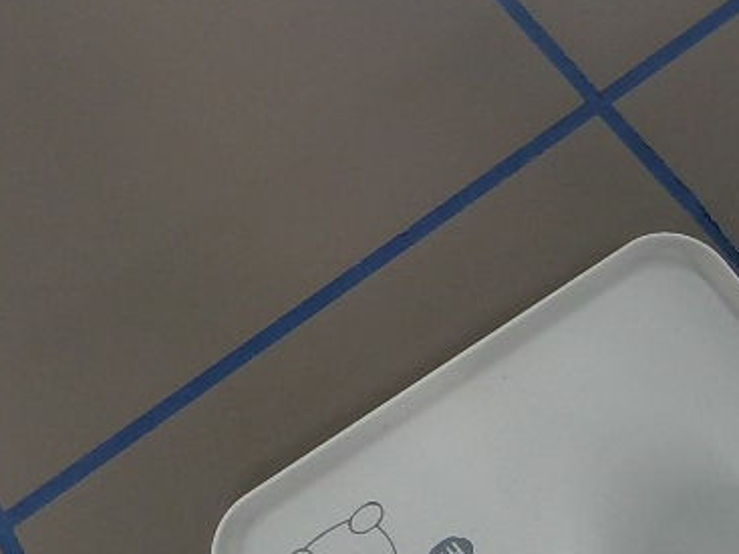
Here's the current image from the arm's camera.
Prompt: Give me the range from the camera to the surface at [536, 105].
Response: Close to 21.0 inches.

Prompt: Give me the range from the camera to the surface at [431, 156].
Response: Close to 21.0 inches.

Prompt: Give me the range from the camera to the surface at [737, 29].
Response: Close to 21.0 inches.

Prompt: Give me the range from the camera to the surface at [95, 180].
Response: Close to 21.6 inches.

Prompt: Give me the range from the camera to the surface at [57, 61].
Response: Close to 22.5 inches.

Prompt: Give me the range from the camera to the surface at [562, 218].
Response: Close to 20.3 inches.

